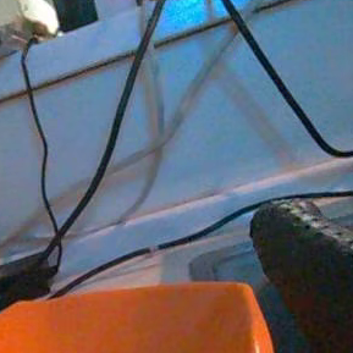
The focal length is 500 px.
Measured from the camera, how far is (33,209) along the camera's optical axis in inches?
19.87

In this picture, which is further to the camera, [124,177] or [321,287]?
[124,177]

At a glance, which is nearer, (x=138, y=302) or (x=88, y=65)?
(x=138, y=302)

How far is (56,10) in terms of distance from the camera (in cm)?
53.4

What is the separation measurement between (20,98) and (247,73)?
8.85 inches

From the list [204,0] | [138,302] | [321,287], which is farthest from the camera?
[204,0]

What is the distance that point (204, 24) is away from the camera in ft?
1.559

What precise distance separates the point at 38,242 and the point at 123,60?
0.208 metres

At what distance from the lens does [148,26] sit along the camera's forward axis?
444 mm

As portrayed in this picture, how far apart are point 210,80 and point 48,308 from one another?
289mm

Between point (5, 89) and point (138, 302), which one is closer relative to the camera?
point (138, 302)

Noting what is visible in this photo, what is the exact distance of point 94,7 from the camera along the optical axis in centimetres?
53.1

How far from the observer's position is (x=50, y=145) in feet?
1.629

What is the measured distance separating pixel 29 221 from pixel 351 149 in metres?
0.330

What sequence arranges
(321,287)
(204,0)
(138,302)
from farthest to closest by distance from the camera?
(204,0) → (138,302) → (321,287)

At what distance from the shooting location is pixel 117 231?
0.523 m

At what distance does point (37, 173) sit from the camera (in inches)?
19.74

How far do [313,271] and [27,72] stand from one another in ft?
1.426

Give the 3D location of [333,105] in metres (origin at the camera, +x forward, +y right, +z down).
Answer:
(0.497, 0.145, -0.065)

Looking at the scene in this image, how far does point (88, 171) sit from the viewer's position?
0.499 meters

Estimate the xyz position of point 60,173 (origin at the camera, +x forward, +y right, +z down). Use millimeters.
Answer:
(500, -120, -3)

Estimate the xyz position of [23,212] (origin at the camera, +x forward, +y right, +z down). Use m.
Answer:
(0.506, -0.162, 0.039)

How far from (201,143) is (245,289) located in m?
0.293
